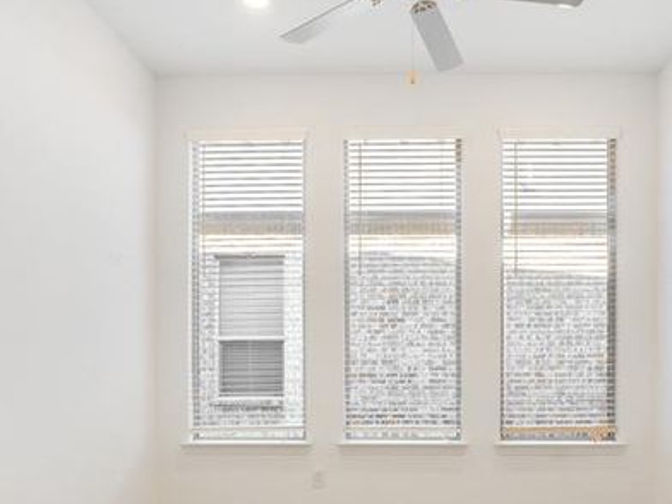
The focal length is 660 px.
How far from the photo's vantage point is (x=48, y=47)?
332 cm

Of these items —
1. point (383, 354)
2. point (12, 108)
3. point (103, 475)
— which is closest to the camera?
point (12, 108)

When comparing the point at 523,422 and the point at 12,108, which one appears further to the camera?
the point at 523,422

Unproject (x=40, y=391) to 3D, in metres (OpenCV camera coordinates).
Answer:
(-1.30, 0.64, 3.02)

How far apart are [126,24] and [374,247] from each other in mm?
1871

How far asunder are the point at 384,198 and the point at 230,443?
73.9 inches

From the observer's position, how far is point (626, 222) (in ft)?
13.7

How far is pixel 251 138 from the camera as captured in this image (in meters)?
4.48

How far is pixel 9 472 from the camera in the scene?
9.03 feet

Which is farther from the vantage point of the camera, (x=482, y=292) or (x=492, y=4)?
(x=482, y=292)

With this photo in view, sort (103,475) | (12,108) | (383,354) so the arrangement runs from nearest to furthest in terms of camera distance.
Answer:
(12,108), (103,475), (383,354)

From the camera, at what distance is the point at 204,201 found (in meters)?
4.52

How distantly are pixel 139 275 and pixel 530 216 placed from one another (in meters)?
2.49

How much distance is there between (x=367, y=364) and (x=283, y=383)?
0.56 m

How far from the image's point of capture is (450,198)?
170 inches

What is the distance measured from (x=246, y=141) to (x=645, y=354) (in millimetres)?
2936

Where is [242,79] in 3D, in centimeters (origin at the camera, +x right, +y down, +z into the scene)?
(-58, -108, 454)

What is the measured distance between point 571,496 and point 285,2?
3320 mm

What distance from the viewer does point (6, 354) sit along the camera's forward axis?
279 cm

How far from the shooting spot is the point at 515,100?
14.2 ft

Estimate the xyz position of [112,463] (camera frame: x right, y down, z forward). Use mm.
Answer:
(-1224, 1189, 3669)

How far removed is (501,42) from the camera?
155 inches

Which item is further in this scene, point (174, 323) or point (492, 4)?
point (174, 323)
